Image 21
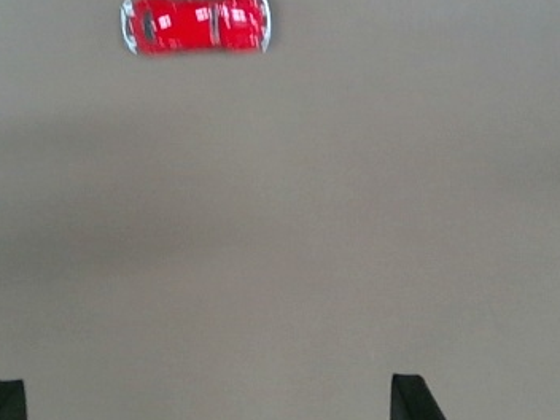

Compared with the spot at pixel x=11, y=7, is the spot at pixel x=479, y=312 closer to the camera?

No.

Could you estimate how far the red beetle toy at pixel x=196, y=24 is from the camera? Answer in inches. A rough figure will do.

19

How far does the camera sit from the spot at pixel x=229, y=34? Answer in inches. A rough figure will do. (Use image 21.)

19

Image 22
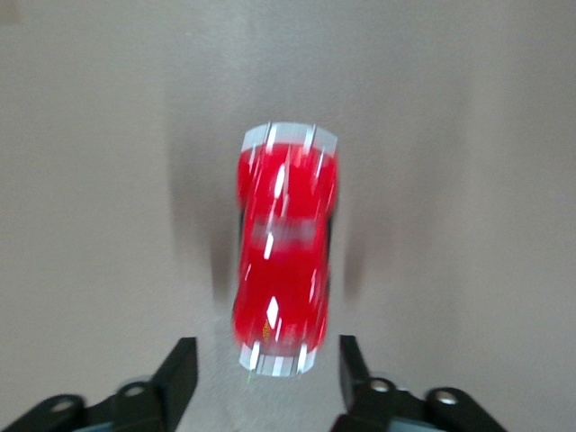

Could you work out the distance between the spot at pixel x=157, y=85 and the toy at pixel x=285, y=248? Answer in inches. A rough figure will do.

4

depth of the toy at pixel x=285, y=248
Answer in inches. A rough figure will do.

5

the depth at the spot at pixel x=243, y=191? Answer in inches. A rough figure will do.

6

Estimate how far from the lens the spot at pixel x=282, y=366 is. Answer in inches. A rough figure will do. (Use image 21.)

24

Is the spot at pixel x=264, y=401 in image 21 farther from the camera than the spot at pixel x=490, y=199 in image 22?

Yes.

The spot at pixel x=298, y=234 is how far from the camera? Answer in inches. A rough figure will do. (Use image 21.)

22

